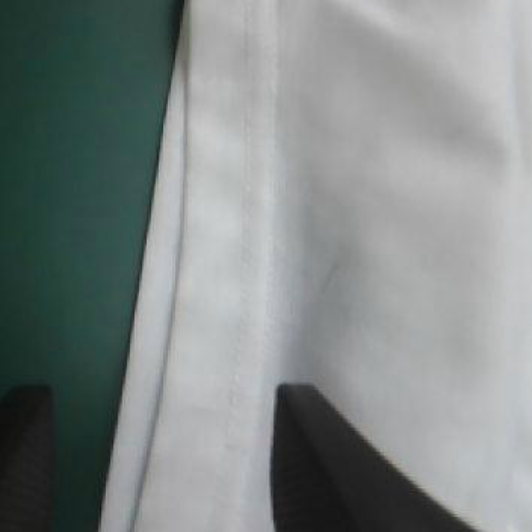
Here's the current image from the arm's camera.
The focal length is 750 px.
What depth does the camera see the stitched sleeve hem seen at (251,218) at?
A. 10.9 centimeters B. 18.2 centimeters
B
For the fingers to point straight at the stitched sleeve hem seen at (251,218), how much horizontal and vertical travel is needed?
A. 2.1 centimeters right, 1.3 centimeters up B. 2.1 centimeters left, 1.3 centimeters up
A
